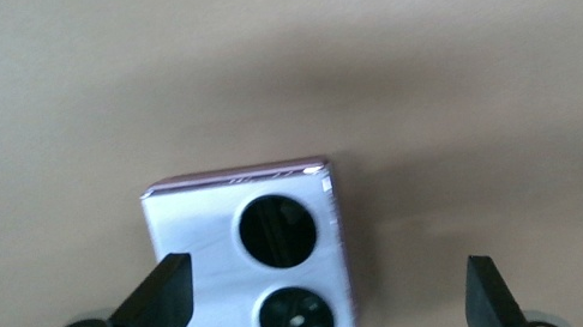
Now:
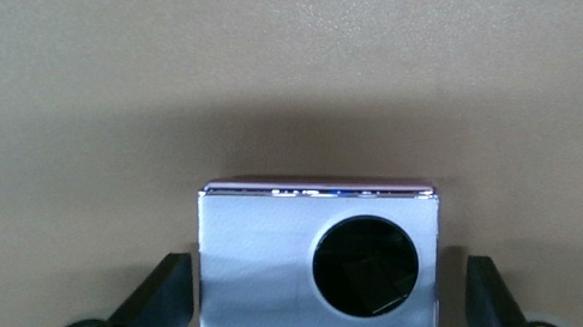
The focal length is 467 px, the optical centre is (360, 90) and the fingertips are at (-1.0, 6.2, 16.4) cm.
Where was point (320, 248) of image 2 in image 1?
[242, 222]
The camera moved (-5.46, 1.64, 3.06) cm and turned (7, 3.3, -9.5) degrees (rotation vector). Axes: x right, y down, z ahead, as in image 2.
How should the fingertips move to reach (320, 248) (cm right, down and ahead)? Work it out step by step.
Same point in image 1: (242, 222)
Lens distortion: small
Corrected for the turn = (242, 222) rotated by (-7, -3.3, 9.5) degrees = (181, 264)
Parallax in x = 181 − 320 = -139 px
Pixels from centre = 181 − 360 = -179 px
Depth = (focal length × move right − pixels from centre × move ahead) ÷ parallax = (467 × (-5.46) − (-179) × 3.06) ÷ (-139) = (-2549.82 − (-547.74)) ÷ (-139) = -2002.08 ÷ (-139) = 14.4 cm
Right of the camera = (x − centre x) × depth ÷ focal length = (320 − 360) × 14.4 ÷ 467 = -1.2 cm
Down from the camera = (y − centre y) × depth ÷ focal length = (248 − 90) × 14.4 ÷ 467 = 4.9 cm
From the fingertips = (right, down, depth) − fingertips = (-1.2, 4.9, 14.4) − (-1.0, 6.2, 16.4) = (-0.2, -1.3, -2.0) cm
If I closed now, would that point be between the fingertips? maybe
